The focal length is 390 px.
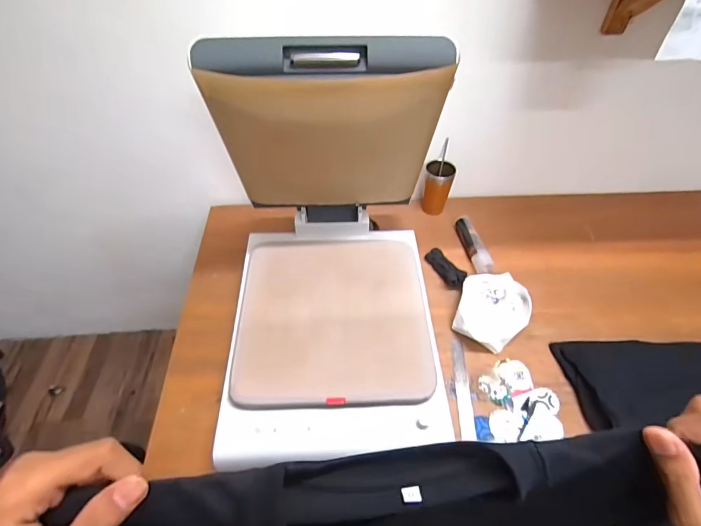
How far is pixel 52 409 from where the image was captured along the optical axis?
159.9 centimetres

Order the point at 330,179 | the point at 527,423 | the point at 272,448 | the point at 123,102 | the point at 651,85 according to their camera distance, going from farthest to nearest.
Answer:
the point at 123,102 > the point at 651,85 > the point at 330,179 > the point at 527,423 > the point at 272,448

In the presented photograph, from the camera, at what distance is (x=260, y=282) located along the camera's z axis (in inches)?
33.96

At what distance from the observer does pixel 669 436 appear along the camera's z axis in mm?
244

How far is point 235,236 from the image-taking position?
1.112 m

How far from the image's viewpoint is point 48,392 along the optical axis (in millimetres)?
1647

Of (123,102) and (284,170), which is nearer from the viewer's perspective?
(284,170)

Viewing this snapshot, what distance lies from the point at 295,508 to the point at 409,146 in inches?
27.28

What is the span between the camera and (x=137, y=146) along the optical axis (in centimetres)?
187.8

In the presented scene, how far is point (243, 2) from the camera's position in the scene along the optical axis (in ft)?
5.921

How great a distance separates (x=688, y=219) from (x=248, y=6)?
1.913 metres

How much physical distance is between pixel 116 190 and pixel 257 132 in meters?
1.510

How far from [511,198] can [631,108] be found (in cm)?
43.0

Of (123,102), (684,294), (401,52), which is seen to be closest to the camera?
(401,52)

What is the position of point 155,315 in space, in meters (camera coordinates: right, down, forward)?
(-1.050, 0.284, 2.123)

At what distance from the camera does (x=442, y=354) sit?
89.4cm

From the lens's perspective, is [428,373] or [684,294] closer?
[428,373]

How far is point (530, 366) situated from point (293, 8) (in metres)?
2.024

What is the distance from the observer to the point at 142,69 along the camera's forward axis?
1770mm

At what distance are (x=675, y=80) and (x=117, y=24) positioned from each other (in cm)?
199.2

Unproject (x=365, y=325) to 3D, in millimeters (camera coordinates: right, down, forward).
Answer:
(32, 133, 835)

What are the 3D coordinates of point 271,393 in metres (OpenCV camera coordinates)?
(-0.146, 0.240, 0.728)

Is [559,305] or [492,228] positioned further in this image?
[492,228]
